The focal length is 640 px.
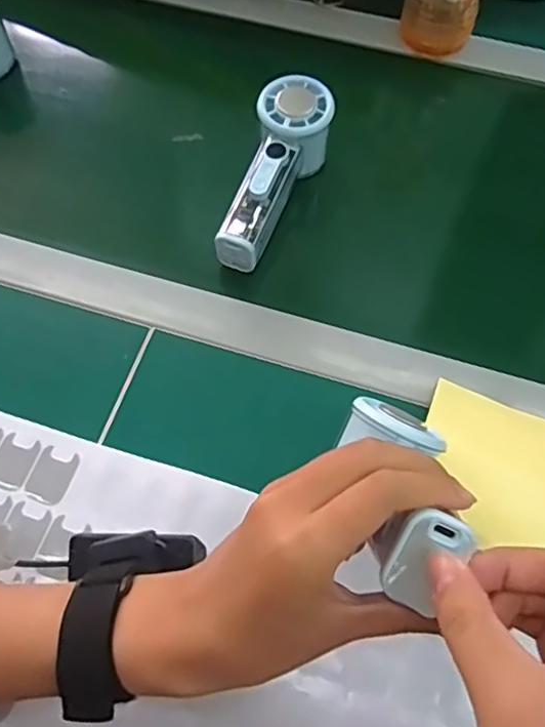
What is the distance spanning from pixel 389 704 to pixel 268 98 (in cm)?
41.2

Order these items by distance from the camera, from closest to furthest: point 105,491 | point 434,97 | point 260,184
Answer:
point 105,491 < point 260,184 < point 434,97

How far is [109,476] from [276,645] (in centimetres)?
17.2

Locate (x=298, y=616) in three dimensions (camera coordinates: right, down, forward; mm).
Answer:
(10, 98, 251)

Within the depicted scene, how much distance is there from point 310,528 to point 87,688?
0.124 m

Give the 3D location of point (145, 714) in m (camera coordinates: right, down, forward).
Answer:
(-0.066, 0.183, 0.339)

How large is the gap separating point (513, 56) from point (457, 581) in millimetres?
539

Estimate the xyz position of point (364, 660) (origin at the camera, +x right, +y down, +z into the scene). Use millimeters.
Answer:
(50, 161, 351)

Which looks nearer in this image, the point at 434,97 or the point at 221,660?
the point at 221,660

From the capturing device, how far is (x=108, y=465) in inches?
15.56

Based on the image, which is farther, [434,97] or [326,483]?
[434,97]

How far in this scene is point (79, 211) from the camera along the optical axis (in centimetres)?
64.8

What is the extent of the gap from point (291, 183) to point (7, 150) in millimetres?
280

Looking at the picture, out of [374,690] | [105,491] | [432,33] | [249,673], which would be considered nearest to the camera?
[249,673]

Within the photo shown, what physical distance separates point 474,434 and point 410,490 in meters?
0.184

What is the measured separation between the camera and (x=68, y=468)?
0.396 metres

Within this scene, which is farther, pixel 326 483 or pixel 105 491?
pixel 105 491

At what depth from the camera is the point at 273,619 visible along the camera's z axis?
0.254 metres

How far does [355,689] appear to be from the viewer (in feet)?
1.134

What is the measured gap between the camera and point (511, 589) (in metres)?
0.245

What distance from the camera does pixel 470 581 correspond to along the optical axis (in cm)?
23.2

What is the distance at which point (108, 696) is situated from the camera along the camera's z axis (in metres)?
0.277

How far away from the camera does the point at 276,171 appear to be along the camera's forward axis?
0.469 m
